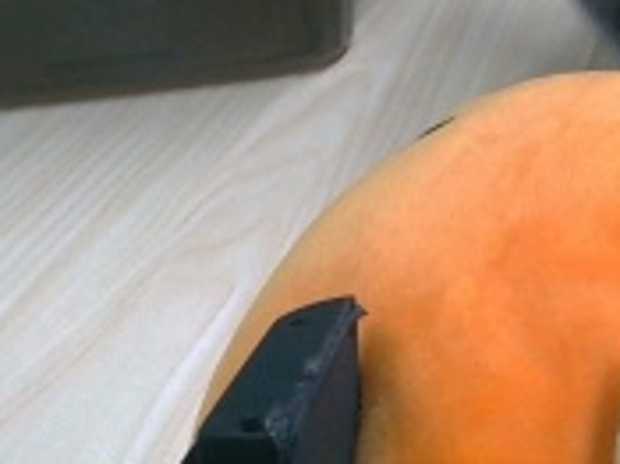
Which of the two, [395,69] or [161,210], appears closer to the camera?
[161,210]

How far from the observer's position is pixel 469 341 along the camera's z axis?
8.6 centimetres

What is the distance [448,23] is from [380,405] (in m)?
0.293

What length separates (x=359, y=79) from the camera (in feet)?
1.069

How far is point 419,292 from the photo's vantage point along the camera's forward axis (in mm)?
92

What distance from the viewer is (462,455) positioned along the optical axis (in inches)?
3.21

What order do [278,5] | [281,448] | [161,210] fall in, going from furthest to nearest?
[278,5]
[161,210]
[281,448]

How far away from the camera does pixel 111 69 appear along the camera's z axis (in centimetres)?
32.3

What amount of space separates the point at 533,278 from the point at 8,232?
228 millimetres

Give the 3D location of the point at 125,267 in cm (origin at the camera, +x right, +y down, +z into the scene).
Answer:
(-5.6, 1.2, 26.1)

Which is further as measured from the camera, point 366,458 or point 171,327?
point 171,327

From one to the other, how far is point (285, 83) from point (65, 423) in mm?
166

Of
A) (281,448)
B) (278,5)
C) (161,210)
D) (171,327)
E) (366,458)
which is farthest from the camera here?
(278,5)

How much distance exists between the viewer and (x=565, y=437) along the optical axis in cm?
7.8

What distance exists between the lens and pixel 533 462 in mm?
79

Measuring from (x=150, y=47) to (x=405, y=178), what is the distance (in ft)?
0.772

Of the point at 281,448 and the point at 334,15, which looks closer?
the point at 281,448

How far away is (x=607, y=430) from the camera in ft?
0.252

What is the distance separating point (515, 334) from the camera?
84 millimetres

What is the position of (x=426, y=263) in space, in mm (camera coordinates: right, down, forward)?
(14, 4, 93)

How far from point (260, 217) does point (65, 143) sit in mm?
87

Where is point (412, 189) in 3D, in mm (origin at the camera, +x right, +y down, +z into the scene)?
(14, -6, 100)

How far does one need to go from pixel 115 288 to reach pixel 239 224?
0.044 metres
